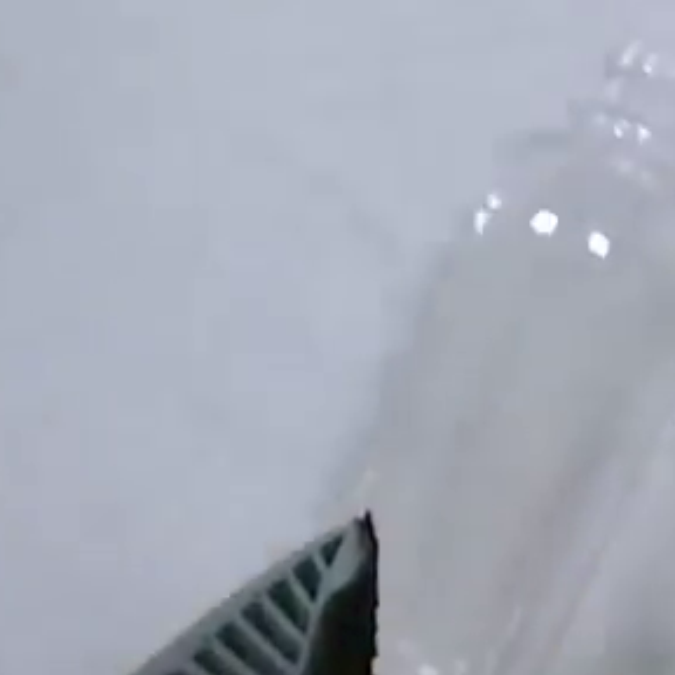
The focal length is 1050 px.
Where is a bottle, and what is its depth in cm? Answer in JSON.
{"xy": [540, 373], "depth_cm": 17.4}
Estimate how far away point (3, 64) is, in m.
0.20
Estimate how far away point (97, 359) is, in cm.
19.2
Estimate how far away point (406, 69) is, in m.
0.18
